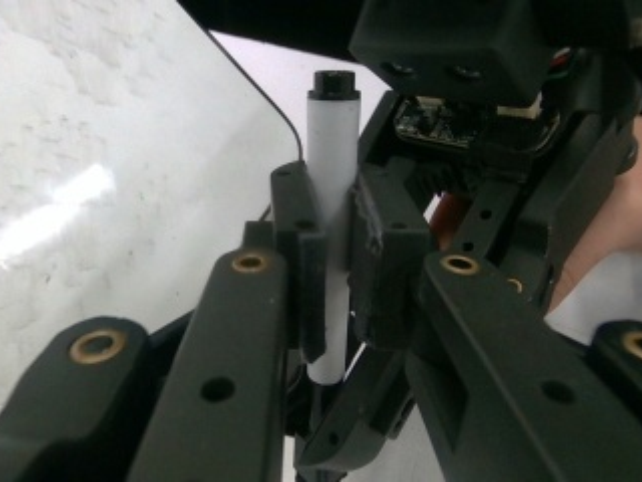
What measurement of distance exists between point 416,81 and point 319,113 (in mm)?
41

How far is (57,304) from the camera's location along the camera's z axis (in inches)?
6.73

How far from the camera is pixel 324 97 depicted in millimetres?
98

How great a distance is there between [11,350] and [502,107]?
186mm

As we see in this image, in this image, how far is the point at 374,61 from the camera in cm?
12.3

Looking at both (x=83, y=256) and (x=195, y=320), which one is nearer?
(x=195, y=320)

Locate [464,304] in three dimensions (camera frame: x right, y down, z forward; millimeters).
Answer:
(22, 10, 69)

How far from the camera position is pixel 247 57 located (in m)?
0.464

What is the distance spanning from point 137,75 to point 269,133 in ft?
0.283

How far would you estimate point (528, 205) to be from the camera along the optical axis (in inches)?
4.40

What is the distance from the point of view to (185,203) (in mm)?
225

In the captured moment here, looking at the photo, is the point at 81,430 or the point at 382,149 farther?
the point at 382,149

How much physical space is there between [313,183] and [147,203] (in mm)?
135

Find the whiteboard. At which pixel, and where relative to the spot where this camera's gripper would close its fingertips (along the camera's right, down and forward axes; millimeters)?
(27,201), offset (-123, -12, 68)

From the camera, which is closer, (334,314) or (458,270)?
(458,270)

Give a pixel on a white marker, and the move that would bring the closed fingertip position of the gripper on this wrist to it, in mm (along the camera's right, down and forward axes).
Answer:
(332, 151), offset (3, -16, -6)

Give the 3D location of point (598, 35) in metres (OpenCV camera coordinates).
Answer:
(0.063, -0.047, 0.102)

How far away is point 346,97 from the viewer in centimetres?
9.8

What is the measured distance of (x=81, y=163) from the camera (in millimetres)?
195
